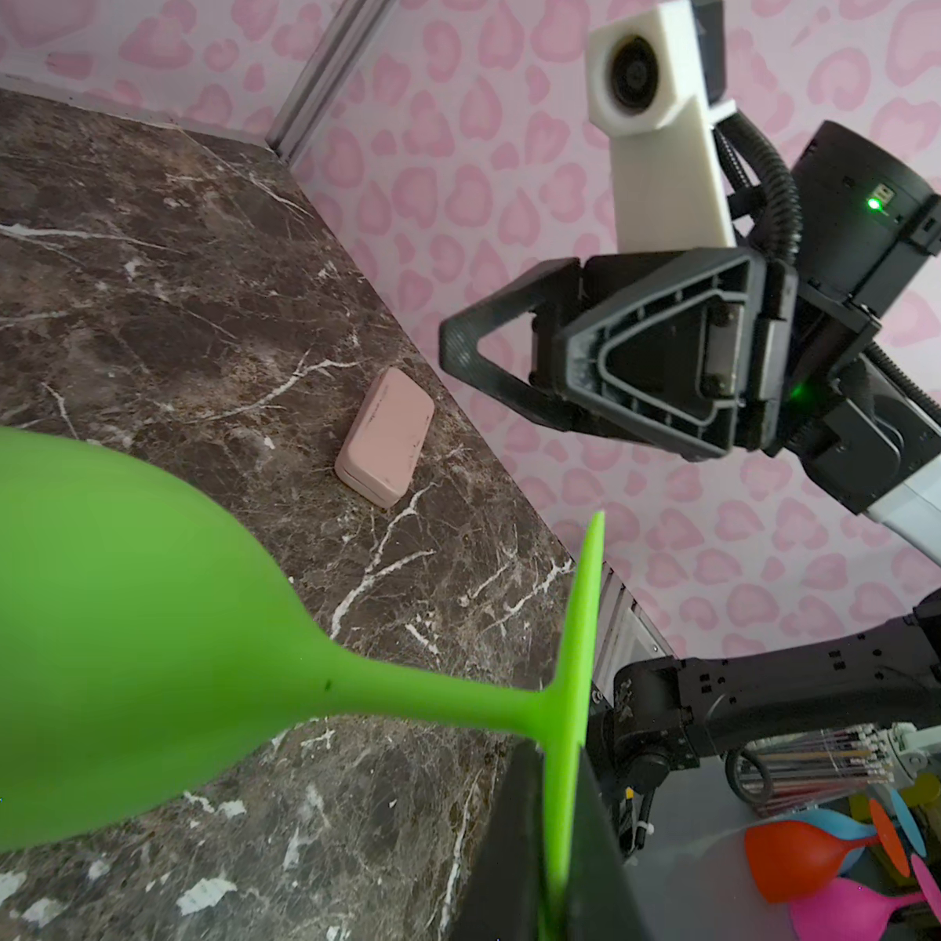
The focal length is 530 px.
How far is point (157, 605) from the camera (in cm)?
9.5
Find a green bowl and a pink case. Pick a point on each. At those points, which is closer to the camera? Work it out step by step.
Green bowl: pixel (56, 637), depth ≈ 8.7 cm
Pink case: pixel (385, 437), depth ≈ 52.4 cm
Compare the depths: 8.7 < 52.4
Closer: green bowl
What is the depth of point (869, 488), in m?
0.27
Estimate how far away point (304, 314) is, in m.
0.57
